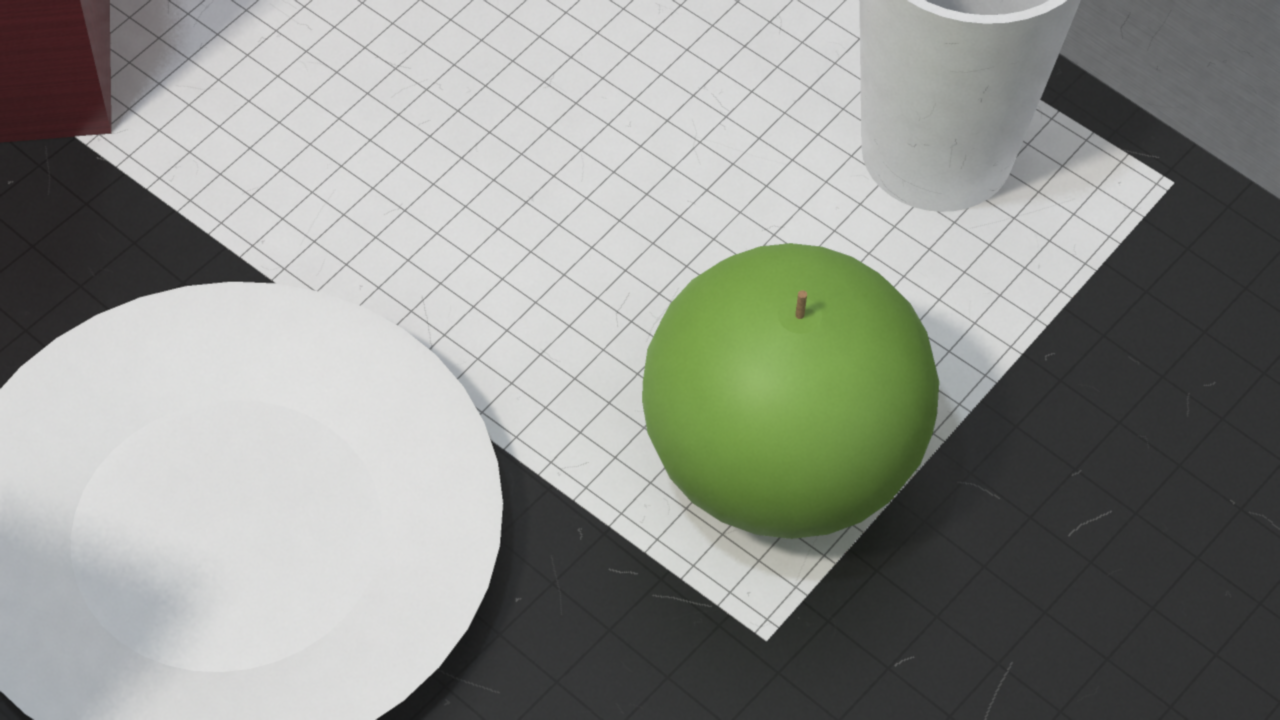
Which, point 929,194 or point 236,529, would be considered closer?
point 236,529

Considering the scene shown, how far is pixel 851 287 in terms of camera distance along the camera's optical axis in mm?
732

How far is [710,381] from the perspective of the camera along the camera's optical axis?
722 mm

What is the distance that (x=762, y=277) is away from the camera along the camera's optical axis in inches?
28.84

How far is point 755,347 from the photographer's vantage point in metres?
0.720

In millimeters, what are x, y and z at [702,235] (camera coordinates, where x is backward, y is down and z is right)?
(-832, -39, 19)

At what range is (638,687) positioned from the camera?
748 mm

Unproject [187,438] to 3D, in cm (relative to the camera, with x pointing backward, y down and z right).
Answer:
(-78.3, 2.3, -13.3)

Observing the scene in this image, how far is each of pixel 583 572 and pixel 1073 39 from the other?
1.136 meters

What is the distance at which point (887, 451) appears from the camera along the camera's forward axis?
2.383ft

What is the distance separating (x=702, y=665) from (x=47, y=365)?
0.212 m

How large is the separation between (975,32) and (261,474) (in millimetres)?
241

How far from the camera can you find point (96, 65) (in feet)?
2.698

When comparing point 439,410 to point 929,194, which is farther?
point 929,194

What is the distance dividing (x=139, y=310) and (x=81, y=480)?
0.181ft

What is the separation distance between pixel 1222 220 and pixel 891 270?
0.108m

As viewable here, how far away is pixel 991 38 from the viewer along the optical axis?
0.753 m

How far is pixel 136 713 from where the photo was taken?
72.6 cm

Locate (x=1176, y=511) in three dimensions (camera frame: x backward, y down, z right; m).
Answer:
(-0.782, 0.044, 0.157)

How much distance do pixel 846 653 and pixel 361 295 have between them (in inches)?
7.37

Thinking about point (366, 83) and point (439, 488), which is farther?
point (366, 83)
